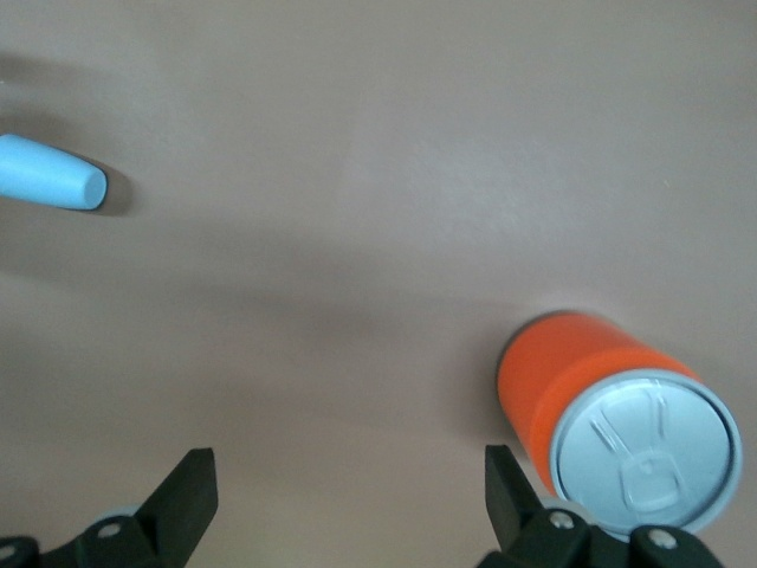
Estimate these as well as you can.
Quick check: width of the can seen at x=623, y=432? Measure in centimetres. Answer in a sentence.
It measures about 16.4 cm.
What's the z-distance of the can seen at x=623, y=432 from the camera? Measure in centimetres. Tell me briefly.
Approximately 41.0 cm.
